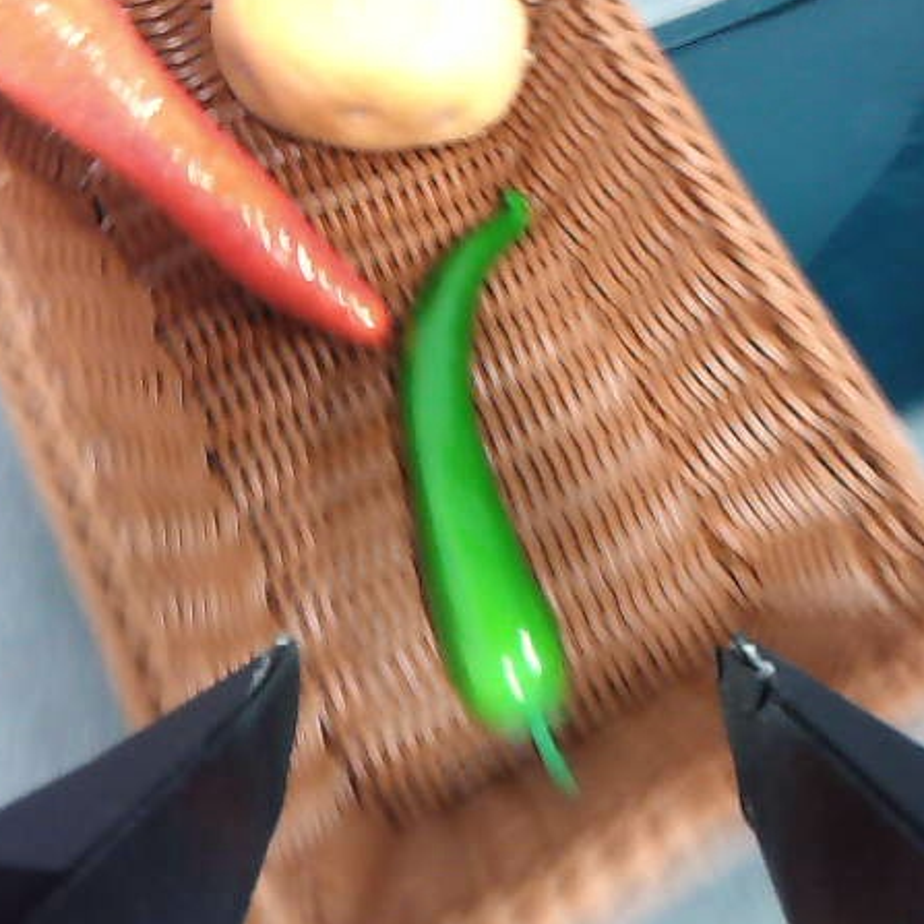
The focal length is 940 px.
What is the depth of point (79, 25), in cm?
24.2
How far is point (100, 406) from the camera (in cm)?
23.8
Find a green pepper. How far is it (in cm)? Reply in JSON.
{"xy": [468, 503], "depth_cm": 24.6}
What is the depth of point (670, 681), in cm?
26.7
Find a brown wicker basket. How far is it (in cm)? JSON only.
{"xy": [724, 459], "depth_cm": 27.4}
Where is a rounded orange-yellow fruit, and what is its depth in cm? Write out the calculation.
Location: (368, 58)
Opposite edges: (220, 67), (528, 67)
Size in pixels = 528 - 220 = 308 px
Real size ≈ 9.0 cm
Depth = focal length · real size / size in pixels = 940 · 9.0 / 308 = 27.5 cm
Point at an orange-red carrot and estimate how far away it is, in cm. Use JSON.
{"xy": [147, 139], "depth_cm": 25.1}
